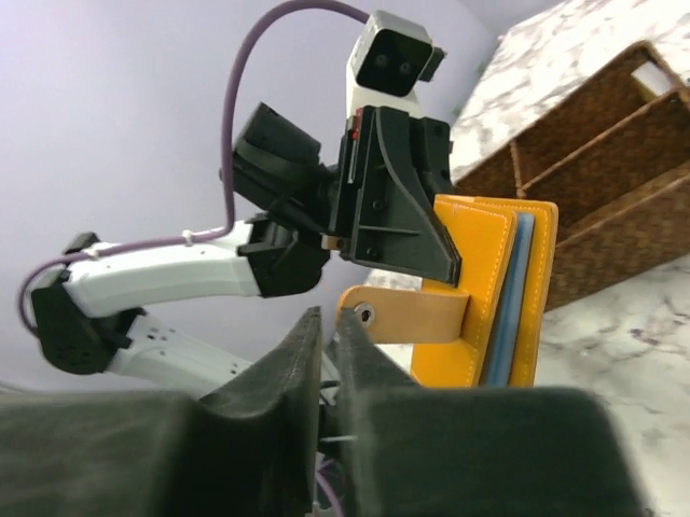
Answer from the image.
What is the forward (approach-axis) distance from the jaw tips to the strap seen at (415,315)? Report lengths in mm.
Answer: approx. 13 mm
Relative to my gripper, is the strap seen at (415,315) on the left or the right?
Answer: right
